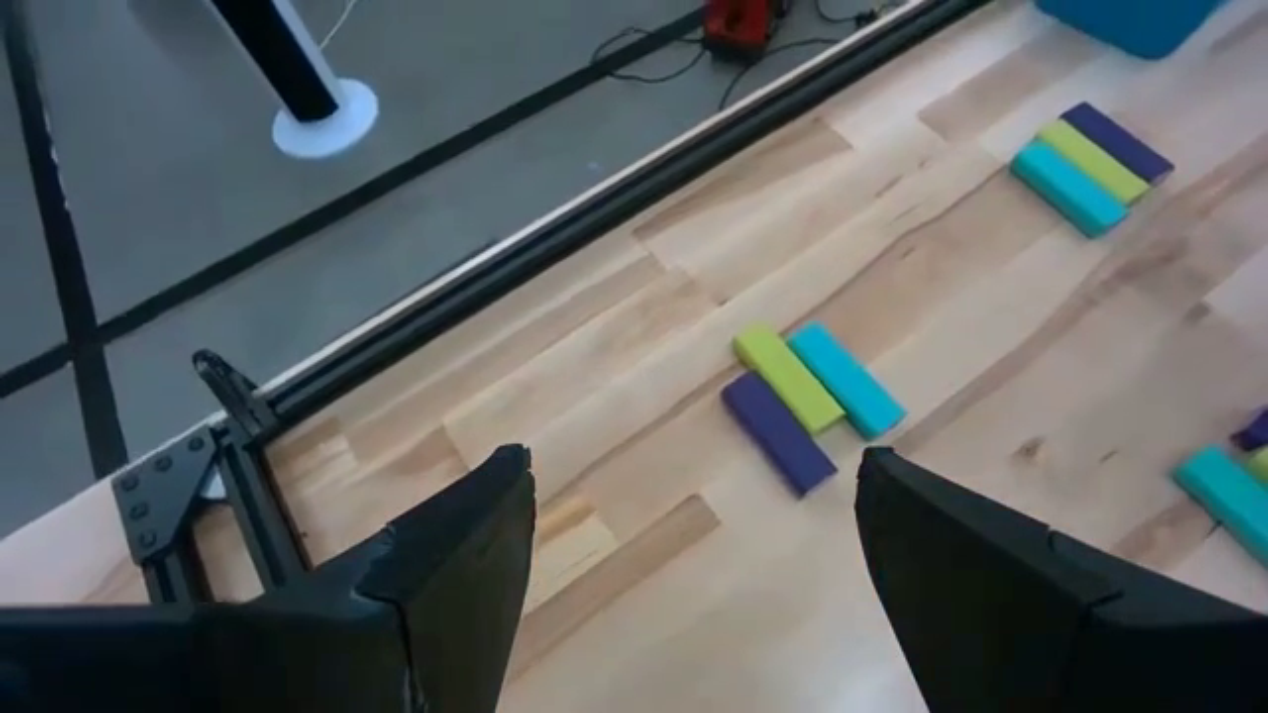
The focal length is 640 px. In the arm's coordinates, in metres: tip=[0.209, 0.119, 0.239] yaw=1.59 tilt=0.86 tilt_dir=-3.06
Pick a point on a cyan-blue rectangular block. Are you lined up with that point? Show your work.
Cyan-blue rectangular block: pixel (874, 412)
Going straight down, the gripper lands at: (700, 637)
Gap right in the image ≈ 0.103 m
Gap up in the image ≈ 0.114 m
Image right, in the arm's axes = (cos(yaw), sin(yaw)) = (cos(1.59), sin(1.59)) = (-0.019, 1.000)
Image up, in the arm's axes = (-sin(yaw), cos(yaw)) = (-1.000, -0.019)
Move = gap right × image right + gap up × image up = 0.103 × (-0.019, 1.000) + 0.114 × (-1.000, -0.019) = (-0.116, 0.101) m
New position = tip + move = (0.209, 0.119) + (-0.116, 0.101) = (0.093, 0.220) m
Length of the move = √((-0.116)² + 0.101²) = 0.154 m
Lined up (within 0.02 m)? 0.154 ≥ 0.02, so no
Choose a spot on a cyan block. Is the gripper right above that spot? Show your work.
Cyan block: pixel (1213, 478)
Going straight down, the gripper lands at: (700, 637)
Gap right in the image ≈ 0.267 m
Gap up in the image ≈ 0.070 m
Image right, in the arm's axes = (cos(yaw), sin(yaw)) = (cos(1.59), sin(1.59)) = (-0.019, 1.000)
Image up, in the arm's axes = (-sin(yaw), cos(yaw)) = (-1.000, -0.019)
Move = gap right × image right + gap up × image up = 0.267 × (-0.019, 1.000) + 0.070 × (-1.000, -0.019) = (-0.075, 0.266) m
New position = tip + move = (0.209, 0.119) + (-0.075, 0.266) = (0.134, 0.385) m
Length of the move = √((-0.075)² + 0.266²) = 0.276 m
Lined up (within 0.02 m)? 0.276 ≥ 0.02, so no
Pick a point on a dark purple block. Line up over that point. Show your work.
Dark purple block: pixel (795, 454)
Going straight down, the gripper lands at: (700, 637)
Gap right in the image ≈ 0.057 m
Gap up in the image ≈ 0.092 m
Image right, in the arm's axes = (cos(yaw), sin(yaw)) = (cos(1.59), sin(1.59)) = (-0.019, 1.000)
Image up, in the arm's axes = (-sin(yaw), cos(yaw)) = (-1.000, -0.019)
Move = gap right × image right + gap up × image up = 0.057 × (-0.019, 1.000) + 0.092 × (-1.000, -0.019) = (-0.093, 0.055) m
New position = tip + move = (0.209, 0.119) + (-0.093, 0.055) = (0.116, 0.174) m
Length of the move = √((-0.093)² + 0.055²) = 0.108 m
Lined up before the move (within 0.02 m)? 0.108 ≥ 0.02, so no
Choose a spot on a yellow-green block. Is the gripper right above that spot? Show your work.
Yellow-green block: pixel (763, 353)
Going straight down, the gripper lands at: (700, 637)
Gap right in the image ≈ 0.045 m
Gap up in the image ≈ 0.155 m
Image right, in the arm's axes = (cos(yaw), sin(yaw)) = (cos(1.59), sin(1.59)) = (-0.019, 1.000)
Image up, in the arm's axes = (-sin(yaw), cos(yaw)) = (-1.000, -0.019)
Move = gap right × image right + gap up × image up = 0.045 × (-0.019, 1.000) + 0.155 × (-1.000, -0.019) = (-0.156, 0.042) m
New position = tip + move = (0.209, 0.119) + (-0.156, 0.042) = (0.053, 0.161) m
Length of the move = √((-0.156)² + 0.042²) = 0.162 m
Lined up (within 0.02 m)? 0.162 ≥ 0.02, so no
